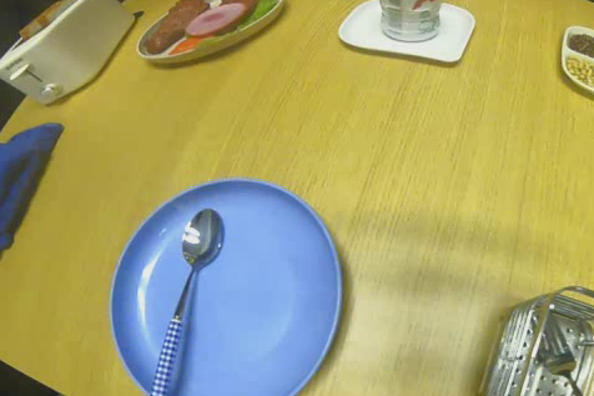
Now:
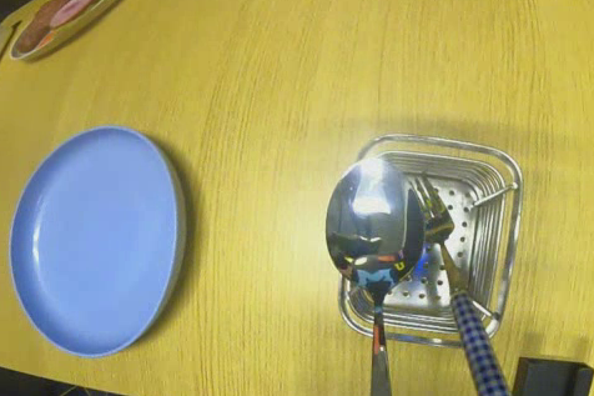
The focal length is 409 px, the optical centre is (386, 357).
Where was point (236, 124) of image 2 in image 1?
[388, 219]
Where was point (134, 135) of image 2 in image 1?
[296, 202]
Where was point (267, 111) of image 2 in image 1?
[420, 215]
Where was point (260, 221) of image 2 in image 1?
[397, 320]
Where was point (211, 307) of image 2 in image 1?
[329, 390]
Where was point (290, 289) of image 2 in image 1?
[413, 388]
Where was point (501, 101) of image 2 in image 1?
out of view
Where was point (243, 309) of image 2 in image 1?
out of view
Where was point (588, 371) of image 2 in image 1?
out of view
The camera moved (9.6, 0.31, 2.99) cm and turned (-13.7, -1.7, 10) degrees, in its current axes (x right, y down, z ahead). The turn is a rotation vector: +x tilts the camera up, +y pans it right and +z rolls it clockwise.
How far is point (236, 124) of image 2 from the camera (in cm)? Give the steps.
Same point in image 1: (388, 219)
Lens distortion: too large to triangulate
Depth by eye ≈ 24.9 cm
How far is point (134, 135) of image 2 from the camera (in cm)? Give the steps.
Same point in image 1: (296, 202)
Lens distortion: too large to triangulate
Depth by eye ≈ 22.2 cm
